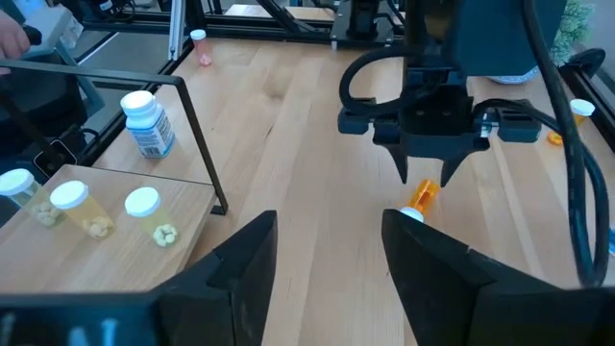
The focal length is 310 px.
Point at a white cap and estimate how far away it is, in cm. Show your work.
Location: (141, 203)
Edges: (125, 202), (159, 202)
Span in the image = 159 − 125 = 34 px
Real span ≈ 2.8 cm
Depth = focal length × real span ÷ span in the image = 310 × 2.8 ÷ 34 = 25.5 cm
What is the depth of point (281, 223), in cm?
36.2
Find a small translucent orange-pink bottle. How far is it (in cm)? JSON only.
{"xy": [197, 35], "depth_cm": 56.8}
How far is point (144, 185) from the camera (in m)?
0.345
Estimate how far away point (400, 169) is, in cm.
35.2
